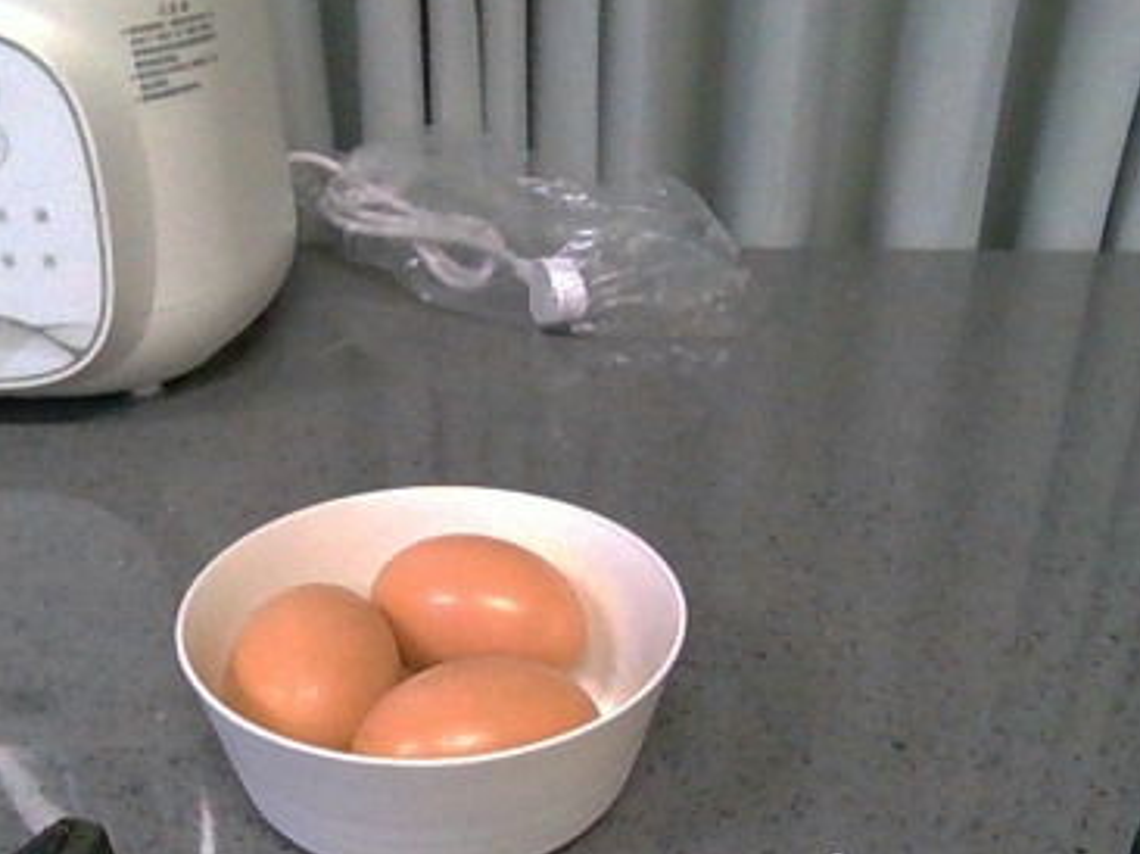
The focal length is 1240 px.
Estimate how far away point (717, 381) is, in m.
0.54
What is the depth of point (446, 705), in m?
0.27
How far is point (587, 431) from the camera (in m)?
0.50
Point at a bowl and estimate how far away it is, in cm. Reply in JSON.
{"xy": [390, 818], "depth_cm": 25.8}
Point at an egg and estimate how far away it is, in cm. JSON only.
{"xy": [462, 593], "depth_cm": 31.3}
